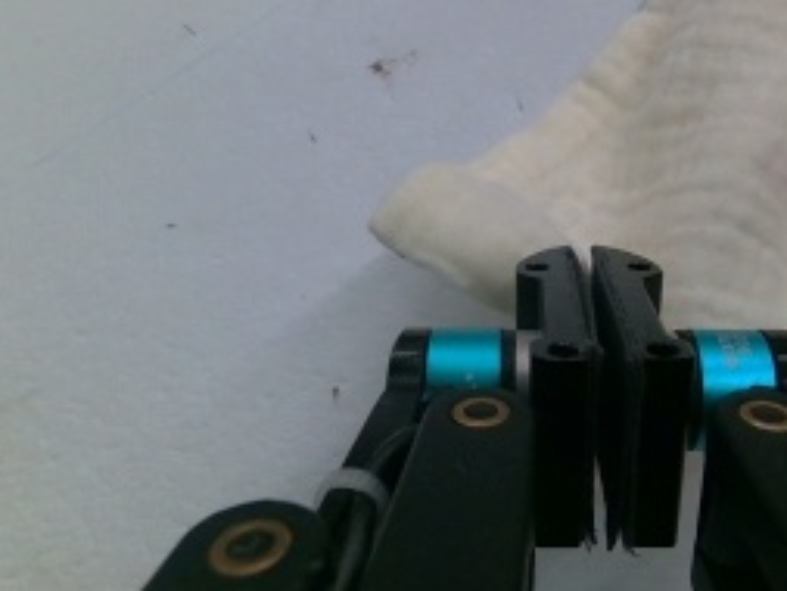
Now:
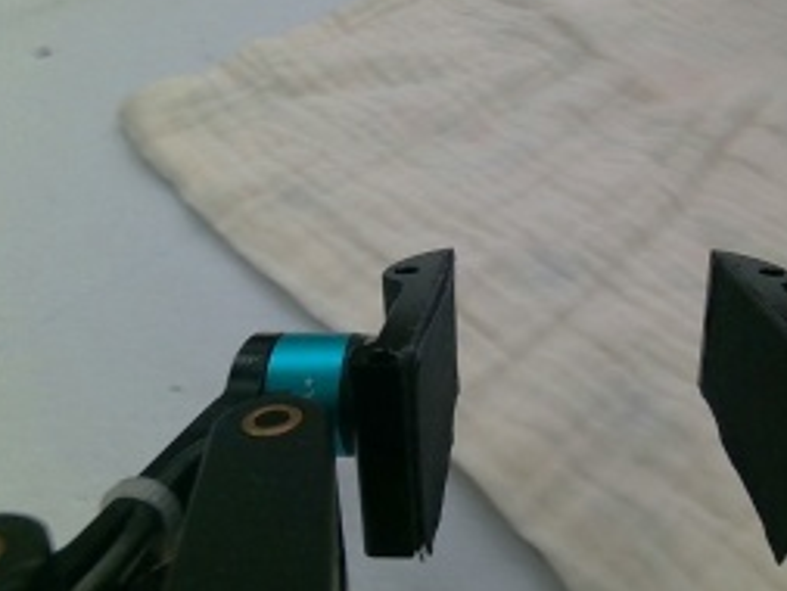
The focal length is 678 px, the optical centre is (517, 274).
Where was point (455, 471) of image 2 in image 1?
hidden
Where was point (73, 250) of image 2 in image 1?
[61, 88]
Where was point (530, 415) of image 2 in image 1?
hidden
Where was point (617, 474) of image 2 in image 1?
hidden
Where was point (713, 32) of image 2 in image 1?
out of view
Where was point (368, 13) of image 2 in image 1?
out of view
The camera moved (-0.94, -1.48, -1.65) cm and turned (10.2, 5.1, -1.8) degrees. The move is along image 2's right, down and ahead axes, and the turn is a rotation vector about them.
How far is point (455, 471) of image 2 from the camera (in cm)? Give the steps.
Same point in image 1: hidden, so can't triangulate
Depth by eye ~ 15.2 cm
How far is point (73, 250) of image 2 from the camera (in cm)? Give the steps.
Same point in image 1: (61, 88)
Lens distortion: small
Without the rotation = (61, 88) rotated by (-10.2, -5.1, 1.8) degrees = (-9, 190)
Shift in x = -9 - 73 = -82 px
Pixels from centre = -9 - 517 = -526 px
Depth = (focal length * move right - pixels from centre * move ahead) / shift = (678 * (-0.94) - (-526) * (-1.65)) / (-82) = (-637.32 - 867.9) / (-82) = -1505.22 / (-82) = 18.4 cm
